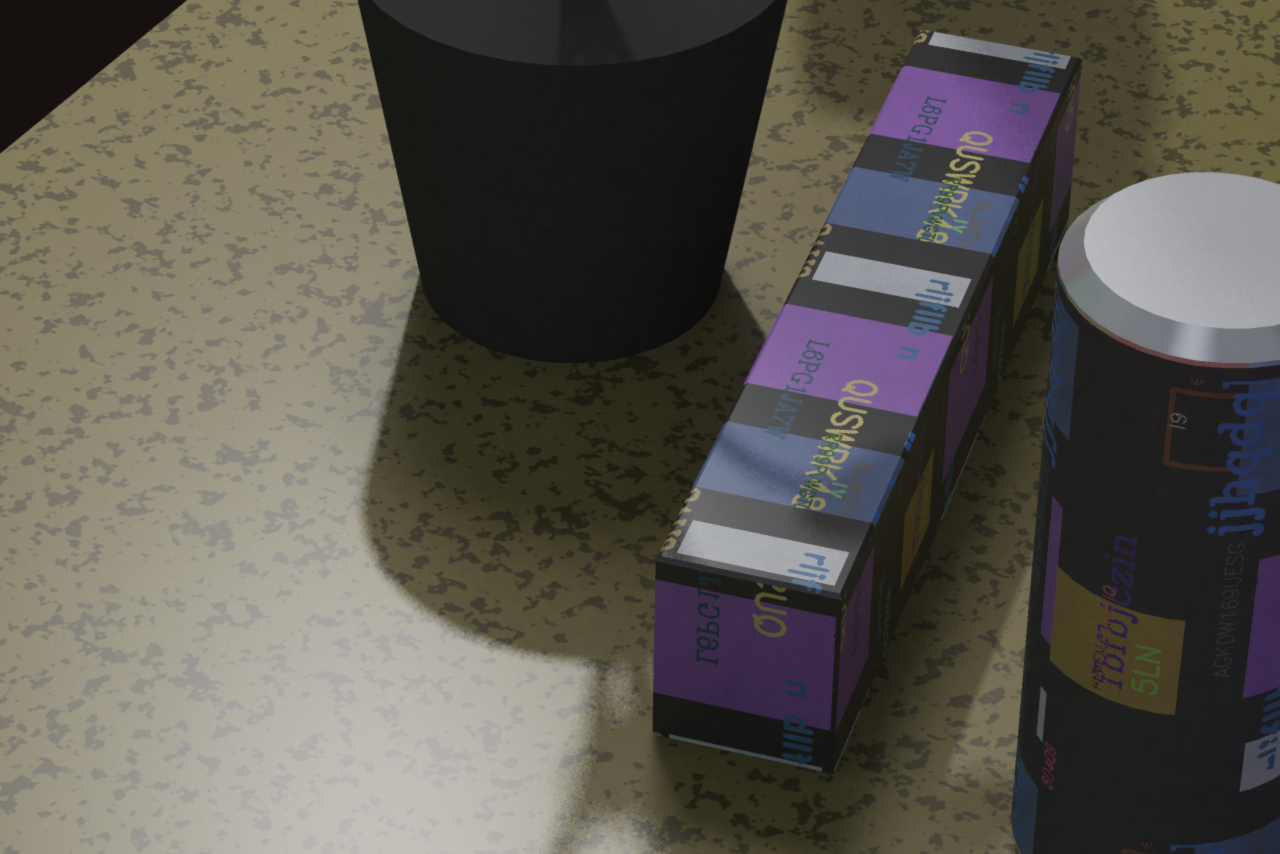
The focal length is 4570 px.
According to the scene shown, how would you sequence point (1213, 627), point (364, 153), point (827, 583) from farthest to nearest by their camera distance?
point (364, 153), point (827, 583), point (1213, 627)

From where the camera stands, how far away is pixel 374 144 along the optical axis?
101.9 cm

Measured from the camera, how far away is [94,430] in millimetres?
935

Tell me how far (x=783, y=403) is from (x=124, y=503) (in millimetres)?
139

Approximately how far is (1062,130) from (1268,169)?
72mm

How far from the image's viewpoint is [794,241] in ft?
3.251

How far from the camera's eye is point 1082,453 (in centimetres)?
76.5

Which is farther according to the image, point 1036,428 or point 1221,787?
point 1036,428

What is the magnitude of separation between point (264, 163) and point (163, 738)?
0.193 metres

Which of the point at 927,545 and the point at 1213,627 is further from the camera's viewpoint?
the point at 927,545

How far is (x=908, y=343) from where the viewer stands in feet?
2.914

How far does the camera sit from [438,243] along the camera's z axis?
0.947m

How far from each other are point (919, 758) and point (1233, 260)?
0.471 feet

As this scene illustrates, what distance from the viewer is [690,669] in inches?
33.40

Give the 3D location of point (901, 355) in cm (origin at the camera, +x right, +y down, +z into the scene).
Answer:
(5.1, -1.4, 88.5)

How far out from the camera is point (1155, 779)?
0.795 m

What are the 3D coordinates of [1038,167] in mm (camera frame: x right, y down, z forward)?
(82, -54, 944)

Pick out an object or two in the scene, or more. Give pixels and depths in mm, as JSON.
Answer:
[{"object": "box", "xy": [864, 406], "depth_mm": 872}]
